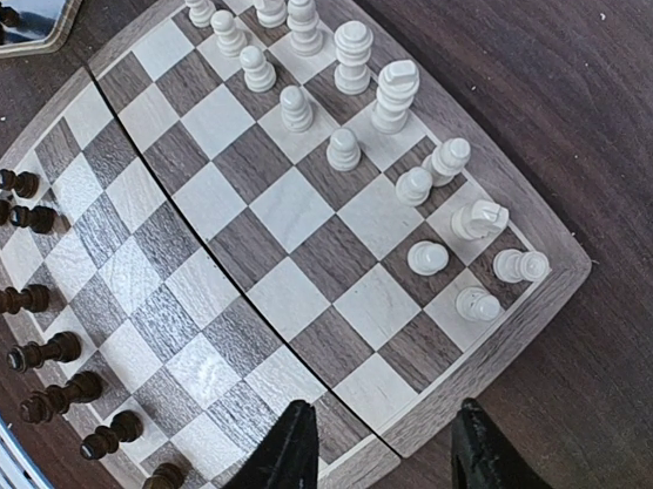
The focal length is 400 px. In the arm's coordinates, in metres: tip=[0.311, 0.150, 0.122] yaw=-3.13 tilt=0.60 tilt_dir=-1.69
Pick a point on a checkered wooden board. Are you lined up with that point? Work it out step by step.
Checkered wooden board: pixel (182, 353)
Going straight down, the gripper lands at: (369, 354)
Offset right in the image ~ -0.092 m
Offset up in the image ~ -0.002 m
Image right, in the arm's axes = (cos(yaw), sin(yaw)) = (cos(-3.13), sin(-3.13)) = (-1.000, -0.012)
Image up, in the arm's axes = (-sin(yaw), cos(yaw)) = (0.012, -1.000)
Move = offset right * image right + offset up * image up = -0.092 * (-1.000, -0.012) + (-0.002) * (0.012, -1.000) = (0.092, 0.003) m
Target = tip + move = (0.311, 0.150) + (0.092, 0.003) = (0.403, 0.153) m
Distance to move = sqrt(0.092**2 + 0.003**2) = 0.092 m
Lined up (within 0.02 m)? 0.092 >= 0.02, so no
